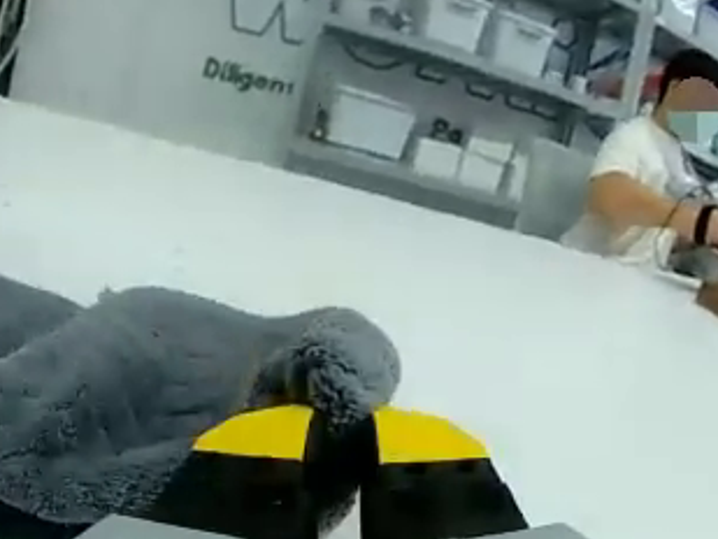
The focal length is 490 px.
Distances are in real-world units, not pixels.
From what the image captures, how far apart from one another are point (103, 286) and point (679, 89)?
4.709 ft

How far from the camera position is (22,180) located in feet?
1.47

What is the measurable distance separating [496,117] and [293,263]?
2.48m

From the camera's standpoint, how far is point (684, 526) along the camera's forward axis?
0.22 metres

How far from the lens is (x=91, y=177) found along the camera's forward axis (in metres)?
0.54

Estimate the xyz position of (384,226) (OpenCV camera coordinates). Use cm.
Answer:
(4.0, -6.6, 76.5)

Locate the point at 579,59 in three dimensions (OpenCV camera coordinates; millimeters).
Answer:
(1349, -1197, 2543)

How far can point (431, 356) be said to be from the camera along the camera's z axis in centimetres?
38.1

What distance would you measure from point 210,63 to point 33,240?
7.883 ft

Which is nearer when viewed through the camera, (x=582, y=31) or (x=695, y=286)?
(x=695, y=286)

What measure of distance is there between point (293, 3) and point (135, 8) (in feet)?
2.90

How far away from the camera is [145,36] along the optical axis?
2.27 metres

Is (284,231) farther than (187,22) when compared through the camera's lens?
No

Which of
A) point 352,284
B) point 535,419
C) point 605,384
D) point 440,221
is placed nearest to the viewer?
point 535,419

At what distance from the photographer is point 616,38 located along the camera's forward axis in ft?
8.27

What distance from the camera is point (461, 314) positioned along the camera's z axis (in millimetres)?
487

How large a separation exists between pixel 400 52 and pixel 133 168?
212.4 centimetres

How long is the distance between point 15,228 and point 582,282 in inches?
30.99

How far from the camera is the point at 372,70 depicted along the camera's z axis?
2.50 metres

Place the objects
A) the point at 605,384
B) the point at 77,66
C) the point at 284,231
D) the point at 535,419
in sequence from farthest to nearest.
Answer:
the point at 77,66, the point at 284,231, the point at 605,384, the point at 535,419

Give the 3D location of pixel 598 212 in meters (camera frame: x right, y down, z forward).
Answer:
(0.602, -0.122, 1.131)

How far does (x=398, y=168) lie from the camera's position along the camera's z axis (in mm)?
2217

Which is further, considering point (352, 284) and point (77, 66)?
point (77, 66)
